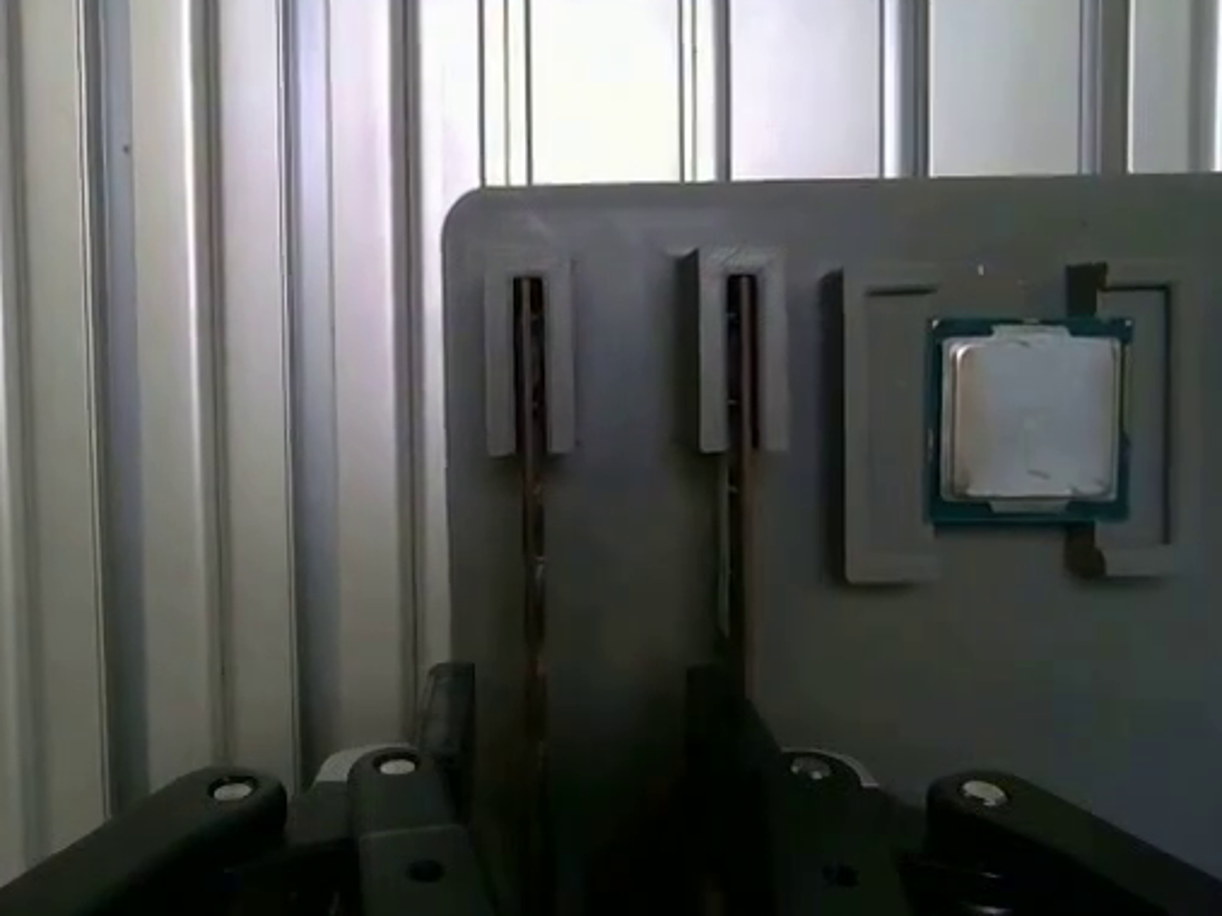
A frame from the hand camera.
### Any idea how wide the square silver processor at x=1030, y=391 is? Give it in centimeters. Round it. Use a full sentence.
The square silver processor at x=1030, y=391 is approximately 3cm in width.

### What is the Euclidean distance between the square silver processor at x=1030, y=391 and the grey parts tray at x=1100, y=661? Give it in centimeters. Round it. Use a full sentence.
Measured point to point, the square silver processor at x=1030, y=391 and the grey parts tray at x=1100, y=661 are 6cm apart.

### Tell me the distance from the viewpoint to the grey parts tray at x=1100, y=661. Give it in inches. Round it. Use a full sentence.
The estimated depth of the grey parts tray at x=1100, y=661 from the camera is 7in.

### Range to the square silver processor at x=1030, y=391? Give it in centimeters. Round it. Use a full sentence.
From where the picture was taken, the square silver processor at x=1030, y=391 is about 17cm away.

